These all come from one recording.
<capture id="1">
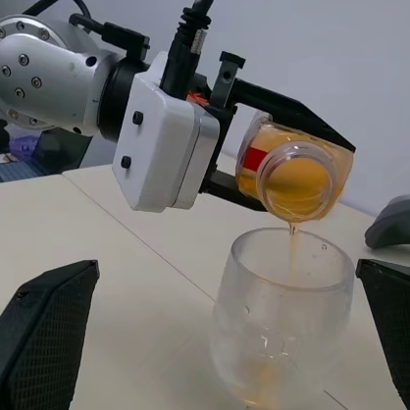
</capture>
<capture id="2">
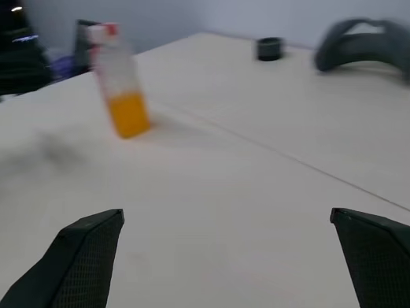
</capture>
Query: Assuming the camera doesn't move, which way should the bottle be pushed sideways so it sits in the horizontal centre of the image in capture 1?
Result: Left.
